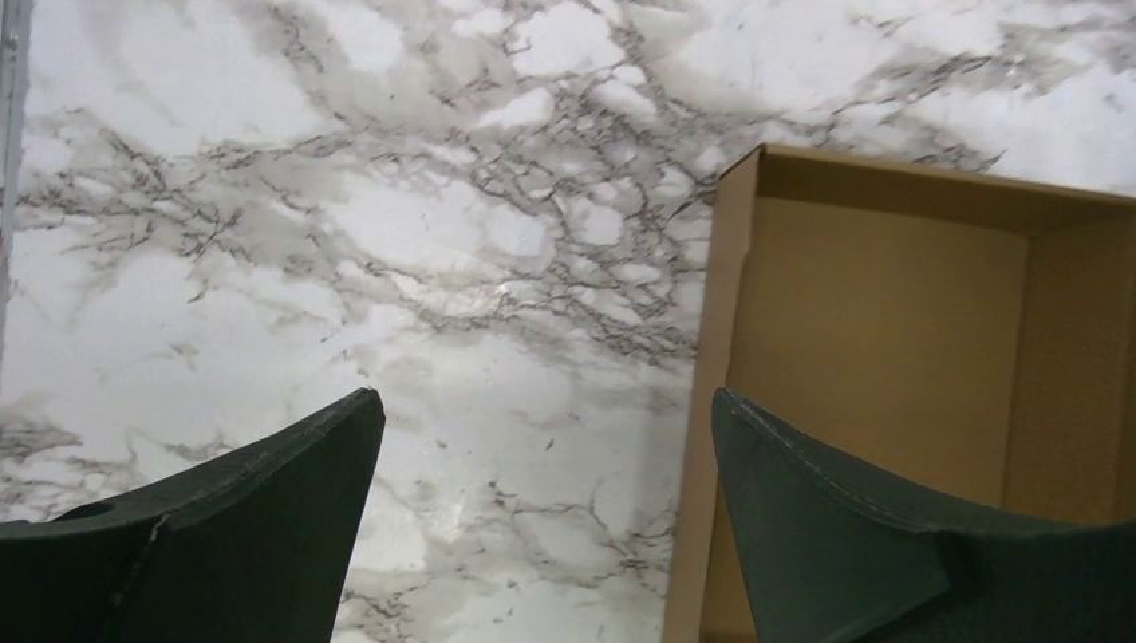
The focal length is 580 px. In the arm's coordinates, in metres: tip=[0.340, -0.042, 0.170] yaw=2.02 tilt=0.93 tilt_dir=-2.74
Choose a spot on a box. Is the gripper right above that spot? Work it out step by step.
Box: pixel (920, 304)
Where the gripper would land: (536, 381)
Offset right in the picture: about 0.208 m
Offset up in the picture: about 0.040 m
Picture right, in the arm's axes = (cos(yaw), sin(yaw)) = (cos(2.02), sin(2.02)) = (-0.434, 0.901)
Picture up, in the arm's axes = (-sin(yaw), cos(yaw)) = (-0.901, -0.434)
Move = offset right * picture right + offset up * picture up = 0.208 * (-0.434, 0.901) + 0.040 * (-0.901, -0.434) = (-0.126, 0.170) m
Goal = tip + move = (0.340, -0.042) + (-0.126, 0.170) = (0.214, 0.128) m
Length of the move = sqrt((-0.126)^2 + 0.170^2) = 0.212 m
Lined up (within 0.02 m)? 0.212 >= 0.02, so no
